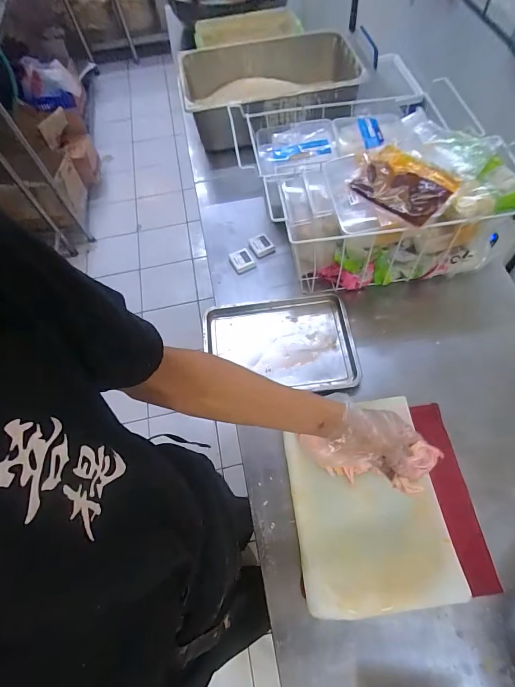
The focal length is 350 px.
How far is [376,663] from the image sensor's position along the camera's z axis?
0.473 metres

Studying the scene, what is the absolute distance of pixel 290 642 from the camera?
0.503 m

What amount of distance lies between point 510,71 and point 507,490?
1.534 meters

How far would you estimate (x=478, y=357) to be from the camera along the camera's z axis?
693 millimetres

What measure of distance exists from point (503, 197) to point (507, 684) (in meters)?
0.787

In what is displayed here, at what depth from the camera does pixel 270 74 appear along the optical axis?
1193 mm

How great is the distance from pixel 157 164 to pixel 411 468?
2606mm

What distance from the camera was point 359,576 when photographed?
529mm

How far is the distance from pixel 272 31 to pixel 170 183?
4.066ft

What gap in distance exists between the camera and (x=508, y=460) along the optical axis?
608mm

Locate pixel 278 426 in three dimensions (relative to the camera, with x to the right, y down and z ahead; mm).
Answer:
(29, 112, 463)

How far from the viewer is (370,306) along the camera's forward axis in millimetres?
800

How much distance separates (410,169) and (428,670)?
84.6 centimetres

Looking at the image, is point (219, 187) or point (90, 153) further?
point (90, 153)

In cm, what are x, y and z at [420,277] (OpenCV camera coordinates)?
(37.2, -14.7, 79.1)

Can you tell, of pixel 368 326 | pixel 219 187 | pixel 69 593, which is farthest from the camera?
pixel 219 187

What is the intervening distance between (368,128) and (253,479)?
85.3 centimetres

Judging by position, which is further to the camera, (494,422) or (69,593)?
(494,422)

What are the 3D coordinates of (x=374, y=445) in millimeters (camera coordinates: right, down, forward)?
(154, 133, 439)

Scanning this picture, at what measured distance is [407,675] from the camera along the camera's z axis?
47.2 cm

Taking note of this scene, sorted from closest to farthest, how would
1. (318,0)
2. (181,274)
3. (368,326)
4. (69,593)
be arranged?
(69,593)
(368,326)
(318,0)
(181,274)

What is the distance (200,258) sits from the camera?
2038mm

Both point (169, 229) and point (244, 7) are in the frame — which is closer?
point (244, 7)
